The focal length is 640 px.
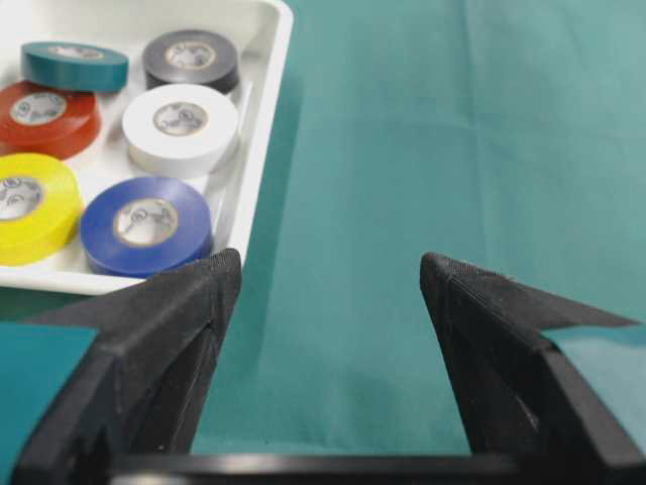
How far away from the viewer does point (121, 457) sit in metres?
0.09

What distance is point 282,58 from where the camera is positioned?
1.514 feet

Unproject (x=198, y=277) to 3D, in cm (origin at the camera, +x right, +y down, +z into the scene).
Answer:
(-2.4, 0.8, 13.4)

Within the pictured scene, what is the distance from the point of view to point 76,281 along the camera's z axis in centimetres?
32.5

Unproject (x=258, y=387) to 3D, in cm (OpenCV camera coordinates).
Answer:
(-2.8, 7.8, 33.4)

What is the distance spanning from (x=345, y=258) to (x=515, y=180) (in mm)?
142

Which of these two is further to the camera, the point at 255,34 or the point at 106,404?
the point at 255,34

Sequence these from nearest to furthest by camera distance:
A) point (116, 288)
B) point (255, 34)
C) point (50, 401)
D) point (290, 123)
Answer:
point (50, 401) < point (116, 288) < point (290, 123) < point (255, 34)

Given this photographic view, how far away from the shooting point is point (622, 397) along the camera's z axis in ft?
0.28

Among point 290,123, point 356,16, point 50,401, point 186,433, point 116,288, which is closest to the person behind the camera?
point 50,401

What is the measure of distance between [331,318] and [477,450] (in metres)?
0.24

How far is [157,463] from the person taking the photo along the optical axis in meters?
0.08

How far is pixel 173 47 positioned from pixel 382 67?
0.548ft

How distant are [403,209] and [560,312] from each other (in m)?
0.32

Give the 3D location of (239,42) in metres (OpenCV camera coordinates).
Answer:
(-0.059, -0.157, 0.517)

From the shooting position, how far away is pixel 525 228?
0.42 meters

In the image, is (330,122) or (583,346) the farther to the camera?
(330,122)

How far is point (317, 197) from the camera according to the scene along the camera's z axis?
1.394 feet

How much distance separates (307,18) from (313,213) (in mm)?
234

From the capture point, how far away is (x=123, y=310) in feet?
0.37

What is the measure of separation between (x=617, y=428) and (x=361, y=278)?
0.998ft

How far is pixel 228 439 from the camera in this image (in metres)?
0.32

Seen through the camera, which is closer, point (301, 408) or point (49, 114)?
point (301, 408)
